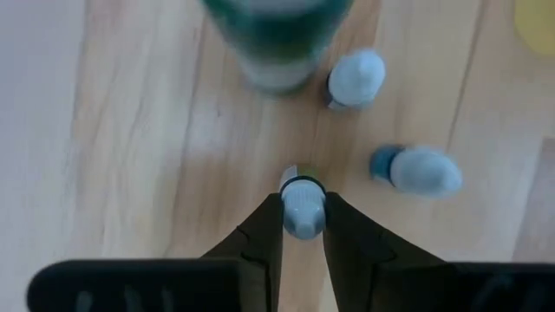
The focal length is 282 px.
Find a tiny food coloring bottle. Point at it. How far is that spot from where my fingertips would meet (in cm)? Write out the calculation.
Where the fingertips would meet: pixel (305, 207), depth ~ 11.0 cm
Tiny food coloring bottle: pixel (302, 206), depth ~ 9.3 cm
Ahead = object depth - fingertip depth = 9.3 - 11.0 = -1.7 cm
Right of the fingertips ~ -0.3 cm
Down from the fingertips ~ -0.3 cm
Straight-line distance = sqrt(ahead**2 + right**2 + down**2) = sqrt((-1.7)**2 + (-0.3)**2 + (-0.3)**2) = 1.8 cm
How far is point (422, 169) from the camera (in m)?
0.09
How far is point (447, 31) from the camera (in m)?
0.12
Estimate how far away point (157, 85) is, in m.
0.13
